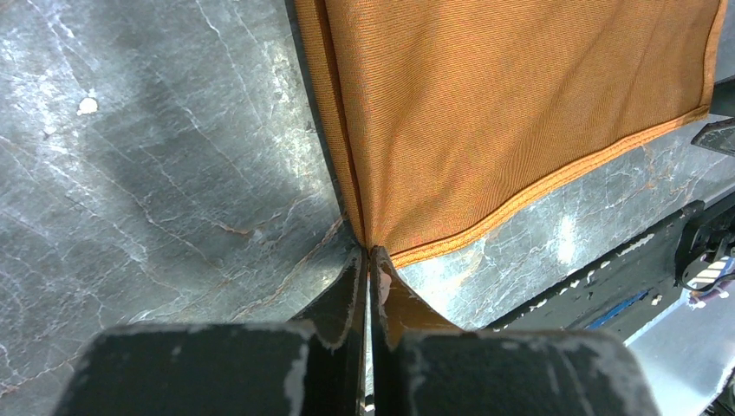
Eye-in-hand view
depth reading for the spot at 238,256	126 mm
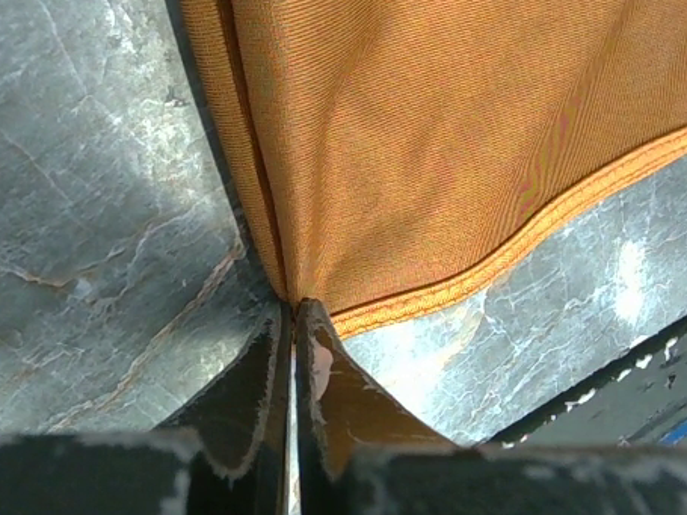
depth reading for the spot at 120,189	119 mm
